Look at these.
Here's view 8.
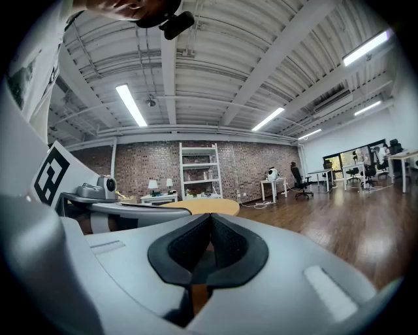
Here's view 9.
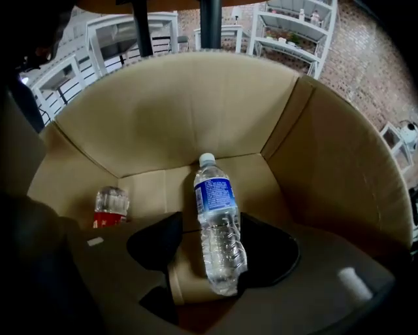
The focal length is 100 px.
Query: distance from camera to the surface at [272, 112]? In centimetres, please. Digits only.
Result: 14
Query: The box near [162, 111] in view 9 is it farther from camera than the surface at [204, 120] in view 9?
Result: No.
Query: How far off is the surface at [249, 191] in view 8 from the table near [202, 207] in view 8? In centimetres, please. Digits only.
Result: 292
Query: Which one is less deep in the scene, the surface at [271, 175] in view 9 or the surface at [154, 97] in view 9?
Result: surface at [154, 97] in view 9
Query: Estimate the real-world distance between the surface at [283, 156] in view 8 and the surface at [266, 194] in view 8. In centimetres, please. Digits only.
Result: 225
